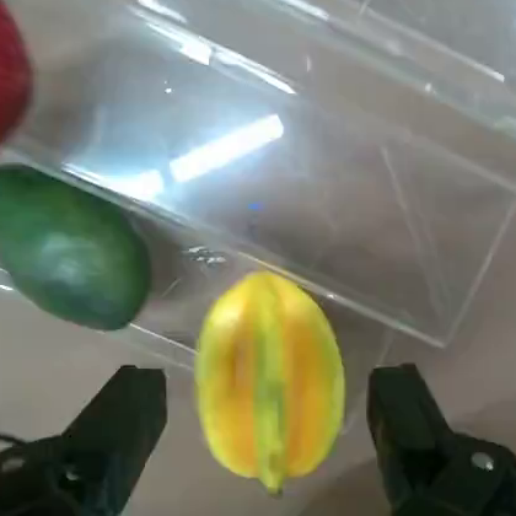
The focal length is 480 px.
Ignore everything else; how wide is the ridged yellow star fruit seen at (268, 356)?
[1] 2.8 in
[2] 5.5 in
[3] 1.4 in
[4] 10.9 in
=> 1
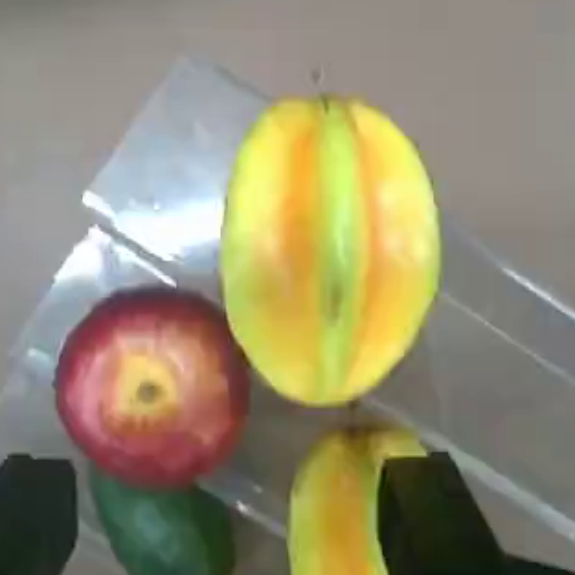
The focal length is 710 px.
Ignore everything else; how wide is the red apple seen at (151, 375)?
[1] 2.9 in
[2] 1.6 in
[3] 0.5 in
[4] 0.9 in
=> 1
